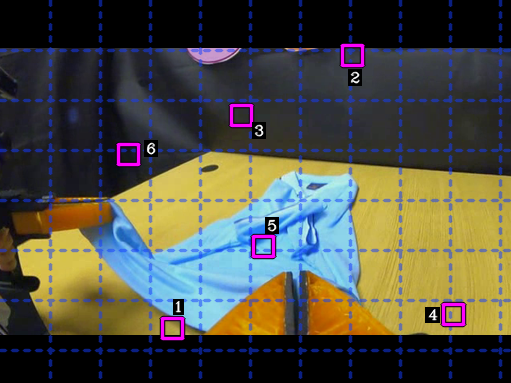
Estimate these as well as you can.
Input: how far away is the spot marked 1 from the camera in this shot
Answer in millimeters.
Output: The depth is 250mm.
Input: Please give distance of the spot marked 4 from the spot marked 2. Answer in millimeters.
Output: Roughly 583mm in a straight line.
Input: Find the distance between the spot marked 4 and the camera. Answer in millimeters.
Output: Close to 185mm.
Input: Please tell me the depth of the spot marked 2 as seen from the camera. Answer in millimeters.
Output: Close to 467mm.
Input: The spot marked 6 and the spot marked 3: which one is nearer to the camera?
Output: The spot marked 3 sits closer.
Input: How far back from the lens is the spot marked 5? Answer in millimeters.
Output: The depth is 370mm.
